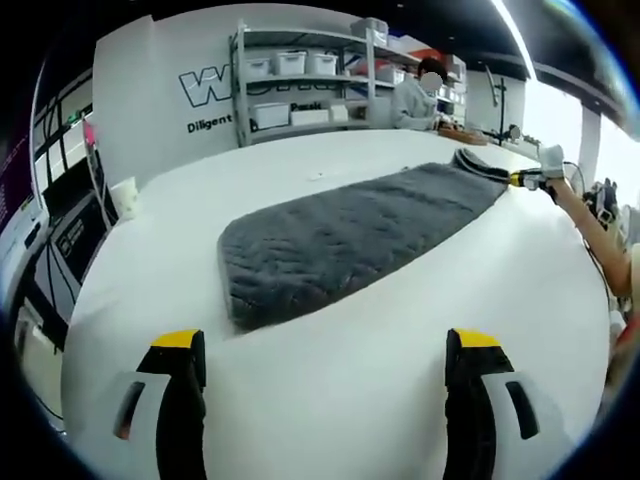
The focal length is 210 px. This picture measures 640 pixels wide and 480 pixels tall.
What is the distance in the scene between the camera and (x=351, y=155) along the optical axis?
549 mm

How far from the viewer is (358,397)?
0.096 meters

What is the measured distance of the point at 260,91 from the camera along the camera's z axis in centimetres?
199.7

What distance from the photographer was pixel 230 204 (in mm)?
321

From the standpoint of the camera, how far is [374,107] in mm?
1482

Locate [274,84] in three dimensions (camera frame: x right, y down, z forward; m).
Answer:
(-0.597, -1.890, 2.028)

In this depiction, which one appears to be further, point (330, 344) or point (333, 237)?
point (333, 237)

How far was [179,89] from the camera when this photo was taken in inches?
57.54

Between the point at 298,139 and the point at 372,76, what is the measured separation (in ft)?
6.499

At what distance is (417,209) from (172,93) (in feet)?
8.633

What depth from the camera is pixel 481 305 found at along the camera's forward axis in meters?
0.136

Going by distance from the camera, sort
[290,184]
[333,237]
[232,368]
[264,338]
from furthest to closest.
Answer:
1. [290,184]
2. [333,237]
3. [264,338]
4. [232,368]

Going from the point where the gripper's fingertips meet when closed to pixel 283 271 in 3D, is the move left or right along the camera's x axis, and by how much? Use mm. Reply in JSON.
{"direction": "left", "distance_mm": 31}

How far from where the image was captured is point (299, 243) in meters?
0.209

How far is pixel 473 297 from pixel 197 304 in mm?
239

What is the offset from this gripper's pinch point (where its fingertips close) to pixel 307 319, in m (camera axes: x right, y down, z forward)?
(-0.009, 0.007, 0.021)

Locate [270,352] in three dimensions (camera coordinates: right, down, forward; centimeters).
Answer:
(-3.5, 7.4, 12.3)

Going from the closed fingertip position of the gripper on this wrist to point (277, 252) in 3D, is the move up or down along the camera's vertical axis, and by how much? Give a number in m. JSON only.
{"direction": "up", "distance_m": 0.038}

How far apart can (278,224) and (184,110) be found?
2476 mm

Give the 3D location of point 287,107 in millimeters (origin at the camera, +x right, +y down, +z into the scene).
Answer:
(-390, -1428, 1952)

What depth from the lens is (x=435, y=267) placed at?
0.587 ft

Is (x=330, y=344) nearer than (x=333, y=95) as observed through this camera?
Yes

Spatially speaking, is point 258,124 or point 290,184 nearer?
point 290,184

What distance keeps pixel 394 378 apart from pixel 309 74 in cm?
227.9

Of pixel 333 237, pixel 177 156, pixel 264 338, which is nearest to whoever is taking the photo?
pixel 264 338

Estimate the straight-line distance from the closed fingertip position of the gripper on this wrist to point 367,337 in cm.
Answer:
3.6

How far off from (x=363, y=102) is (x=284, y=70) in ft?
5.148
